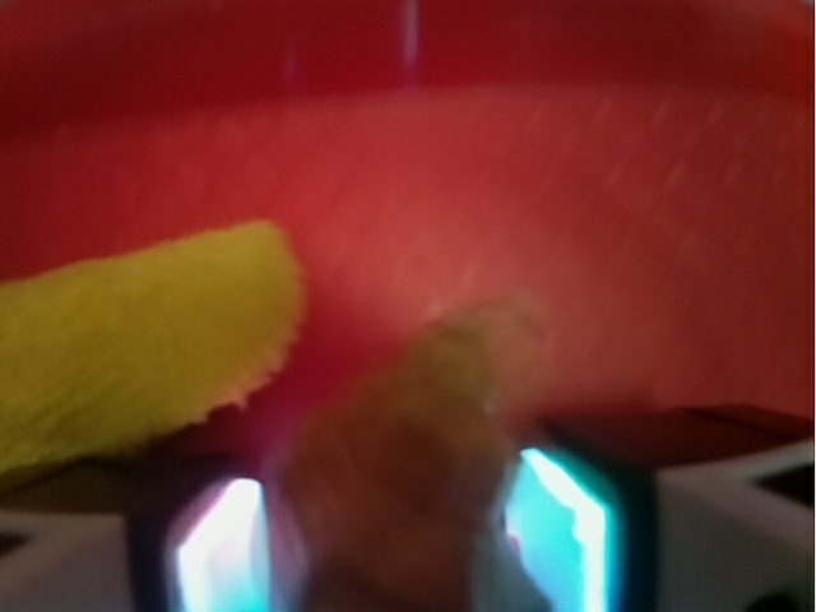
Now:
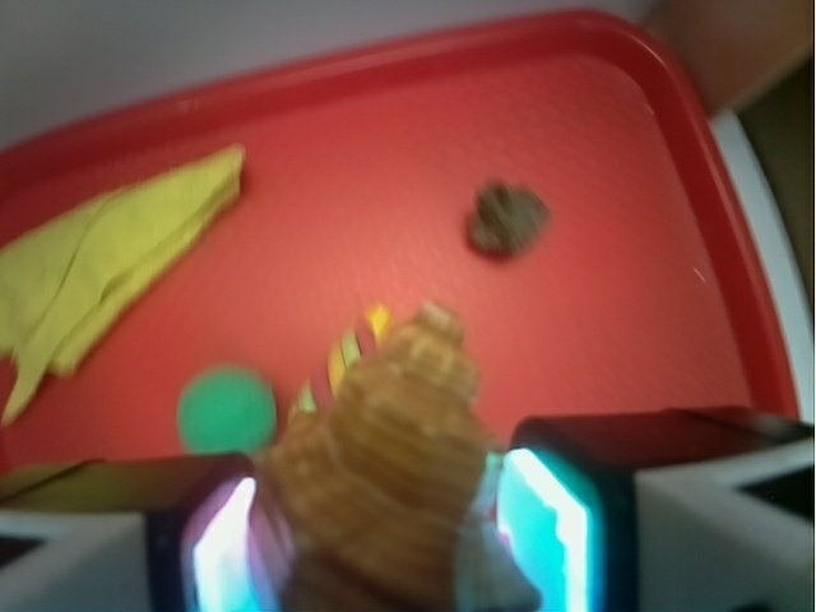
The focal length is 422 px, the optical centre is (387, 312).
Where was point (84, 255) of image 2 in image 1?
out of view
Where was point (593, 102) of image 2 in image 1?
out of view
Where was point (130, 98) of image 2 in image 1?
out of view
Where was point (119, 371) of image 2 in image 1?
out of view
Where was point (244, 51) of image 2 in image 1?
out of view
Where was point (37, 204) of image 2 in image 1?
out of view
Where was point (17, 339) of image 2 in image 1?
out of view
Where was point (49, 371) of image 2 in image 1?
out of view
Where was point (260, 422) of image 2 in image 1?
out of view
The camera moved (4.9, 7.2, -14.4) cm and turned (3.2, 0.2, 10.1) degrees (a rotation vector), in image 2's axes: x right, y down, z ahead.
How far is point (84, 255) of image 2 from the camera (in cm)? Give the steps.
In image 1: out of view, so can't triangulate
Depth ≈ 19.7 cm
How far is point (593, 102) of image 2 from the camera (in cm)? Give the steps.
In image 1: out of view, so can't triangulate
Depth ≈ 22.2 cm
